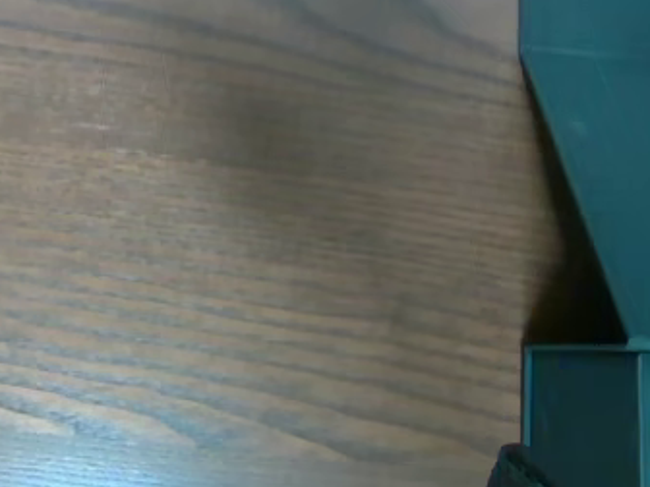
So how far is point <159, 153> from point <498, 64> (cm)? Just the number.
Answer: 19.3
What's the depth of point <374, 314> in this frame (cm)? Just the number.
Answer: 32.8
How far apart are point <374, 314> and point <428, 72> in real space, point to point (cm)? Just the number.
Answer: 13.6
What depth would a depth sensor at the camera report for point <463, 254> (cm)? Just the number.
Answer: 34.3
